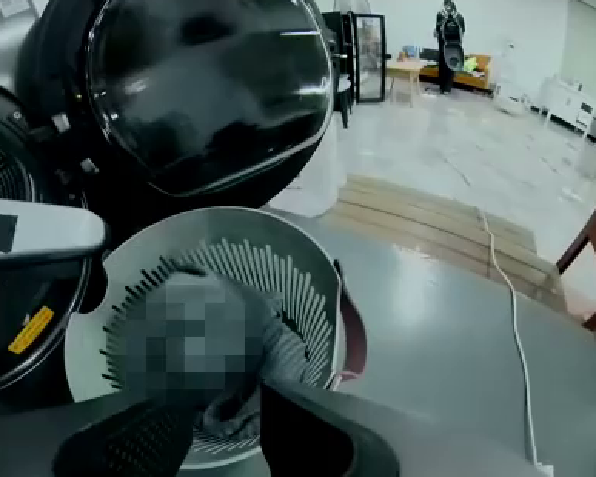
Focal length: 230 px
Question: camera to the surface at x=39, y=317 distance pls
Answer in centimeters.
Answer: 20.8 cm

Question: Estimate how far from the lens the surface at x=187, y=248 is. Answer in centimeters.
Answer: 37.5 cm

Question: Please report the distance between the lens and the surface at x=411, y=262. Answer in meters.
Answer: 0.659 m

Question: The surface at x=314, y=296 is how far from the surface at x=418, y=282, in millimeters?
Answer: 411 mm

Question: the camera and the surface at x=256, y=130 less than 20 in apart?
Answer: Yes

